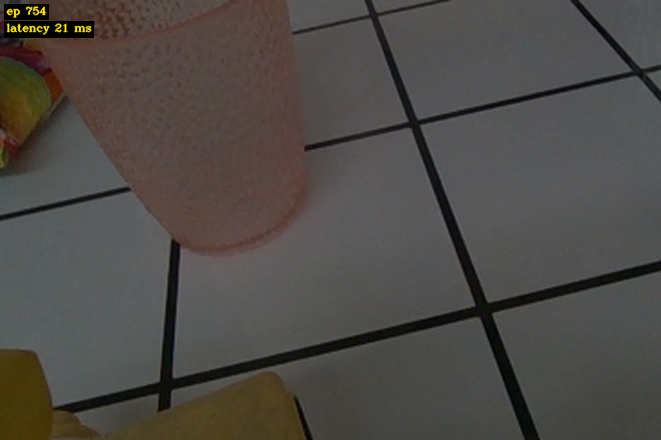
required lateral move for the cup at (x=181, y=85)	Left
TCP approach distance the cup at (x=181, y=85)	117 millimeters
